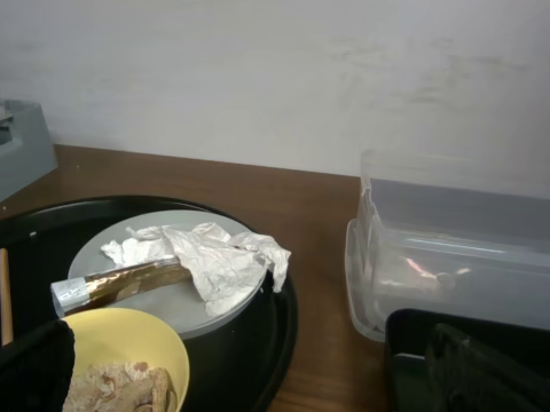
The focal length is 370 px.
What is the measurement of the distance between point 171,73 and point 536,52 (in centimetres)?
51.0

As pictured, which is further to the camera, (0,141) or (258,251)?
(0,141)

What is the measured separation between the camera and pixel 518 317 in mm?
296

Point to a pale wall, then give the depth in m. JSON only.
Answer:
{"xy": [251, 69], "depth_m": 0.562}

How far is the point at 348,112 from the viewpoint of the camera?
57.3cm

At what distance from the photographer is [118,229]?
39.2 cm

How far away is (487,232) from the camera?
1.493ft

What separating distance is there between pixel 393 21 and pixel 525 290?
0.385 meters

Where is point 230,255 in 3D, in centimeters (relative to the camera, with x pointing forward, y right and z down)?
(32.4, -3.9, 4.4)

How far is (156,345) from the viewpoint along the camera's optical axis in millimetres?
248

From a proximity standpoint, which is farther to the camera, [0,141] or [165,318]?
[0,141]

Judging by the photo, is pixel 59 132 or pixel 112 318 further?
pixel 59 132

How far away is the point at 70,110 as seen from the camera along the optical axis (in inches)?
25.06

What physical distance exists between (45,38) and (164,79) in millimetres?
213

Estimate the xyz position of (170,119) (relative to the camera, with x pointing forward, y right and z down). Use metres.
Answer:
(0.619, -0.178, -0.147)

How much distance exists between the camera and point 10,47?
597mm

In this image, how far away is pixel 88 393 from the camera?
23.4 cm

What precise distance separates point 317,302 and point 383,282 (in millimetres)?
79
